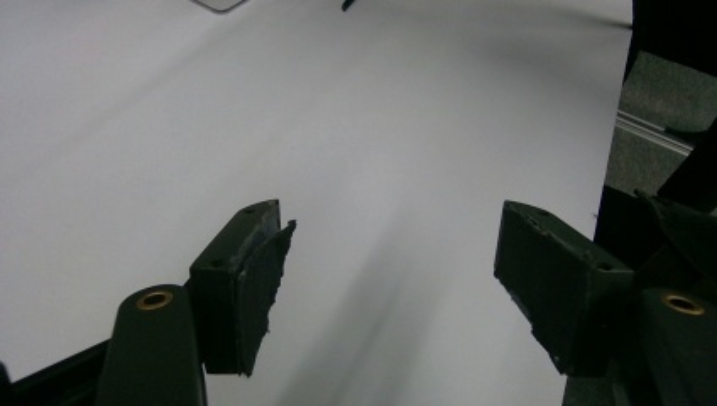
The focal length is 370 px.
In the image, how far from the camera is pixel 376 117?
246 mm

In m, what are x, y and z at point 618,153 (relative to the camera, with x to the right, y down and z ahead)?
(0.865, -0.168, 1.216)

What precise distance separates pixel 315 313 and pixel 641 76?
1812 millimetres

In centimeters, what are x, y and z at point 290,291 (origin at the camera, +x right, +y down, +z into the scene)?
(-3.4, 4.3, 17.9)

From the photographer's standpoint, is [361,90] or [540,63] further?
[540,63]

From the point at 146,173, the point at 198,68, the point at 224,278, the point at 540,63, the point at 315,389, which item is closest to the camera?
the point at 224,278

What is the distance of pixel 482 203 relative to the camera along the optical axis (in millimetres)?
218

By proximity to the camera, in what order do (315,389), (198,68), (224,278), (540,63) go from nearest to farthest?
(224,278) → (315,389) → (198,68) → (540,63)

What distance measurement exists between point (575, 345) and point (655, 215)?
0.35 metres

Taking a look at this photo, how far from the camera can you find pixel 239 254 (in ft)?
0.24

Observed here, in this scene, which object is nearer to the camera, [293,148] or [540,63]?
[293,148]

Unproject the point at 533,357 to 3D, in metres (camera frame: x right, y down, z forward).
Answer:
(0.083, 0.074, 0.174)

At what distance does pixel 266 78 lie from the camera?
0.838 feet

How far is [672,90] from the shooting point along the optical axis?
1431 mm

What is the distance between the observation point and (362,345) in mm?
169

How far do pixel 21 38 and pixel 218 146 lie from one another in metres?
0.17

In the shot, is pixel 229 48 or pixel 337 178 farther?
pixel 229 48

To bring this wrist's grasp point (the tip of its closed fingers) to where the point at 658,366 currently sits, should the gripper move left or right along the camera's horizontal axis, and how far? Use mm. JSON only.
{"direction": "right", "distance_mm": 35}

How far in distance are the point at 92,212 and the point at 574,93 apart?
1.084 feet

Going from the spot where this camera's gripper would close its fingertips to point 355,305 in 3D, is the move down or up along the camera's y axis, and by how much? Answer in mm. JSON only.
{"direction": "down", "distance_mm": 42}

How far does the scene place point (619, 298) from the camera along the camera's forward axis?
6.7 centimetres

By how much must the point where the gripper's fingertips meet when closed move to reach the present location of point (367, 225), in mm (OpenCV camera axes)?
(-5, 5, 89)

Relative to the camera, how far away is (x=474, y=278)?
0.19m

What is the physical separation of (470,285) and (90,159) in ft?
0.73

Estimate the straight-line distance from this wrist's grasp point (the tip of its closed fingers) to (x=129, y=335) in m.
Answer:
0.07

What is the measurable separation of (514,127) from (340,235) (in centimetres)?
14.9

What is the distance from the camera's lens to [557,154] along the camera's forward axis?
0.805ft
